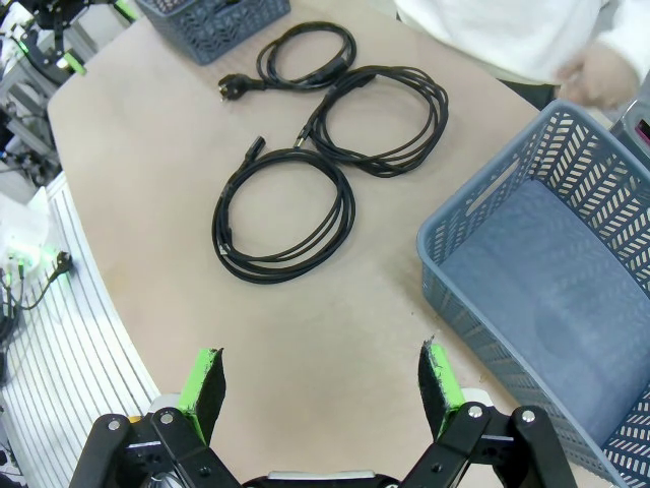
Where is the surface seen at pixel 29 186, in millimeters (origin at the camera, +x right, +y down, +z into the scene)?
(-1829, -408, 1721)

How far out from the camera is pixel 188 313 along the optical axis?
404 millimetres

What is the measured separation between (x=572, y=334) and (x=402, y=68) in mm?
384

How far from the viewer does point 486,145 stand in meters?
0.41

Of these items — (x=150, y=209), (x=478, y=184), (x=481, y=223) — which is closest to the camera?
(x=478, y=184)

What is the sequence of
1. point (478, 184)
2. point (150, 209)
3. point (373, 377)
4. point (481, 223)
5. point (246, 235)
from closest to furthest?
point (478, 184) < point (373, 377) < point (481, 223) < point (246, 235) < point (150, 209)

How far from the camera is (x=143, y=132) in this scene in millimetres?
523

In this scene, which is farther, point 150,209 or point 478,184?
point 150,209

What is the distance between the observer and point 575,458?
0.810 feet

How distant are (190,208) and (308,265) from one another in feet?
0.60

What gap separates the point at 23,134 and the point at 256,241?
78.21 inches

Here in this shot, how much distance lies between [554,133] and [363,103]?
0.25 meters

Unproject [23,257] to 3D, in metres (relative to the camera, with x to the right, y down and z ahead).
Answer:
(-0.670, 0.012, 0.619)

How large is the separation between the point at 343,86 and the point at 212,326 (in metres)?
0.34

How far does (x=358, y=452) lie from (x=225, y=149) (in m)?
0.41

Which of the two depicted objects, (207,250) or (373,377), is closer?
(373,377)

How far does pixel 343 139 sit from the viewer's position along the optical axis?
444 mm

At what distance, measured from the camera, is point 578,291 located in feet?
1.08

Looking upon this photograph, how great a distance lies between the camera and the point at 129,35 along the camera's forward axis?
664mm

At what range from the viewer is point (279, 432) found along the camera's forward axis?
0.34m

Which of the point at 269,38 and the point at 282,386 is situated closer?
the point at 282,386

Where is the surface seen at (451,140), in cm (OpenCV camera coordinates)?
(15.5, -13.7, 41.8)

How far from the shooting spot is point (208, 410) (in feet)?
0.37
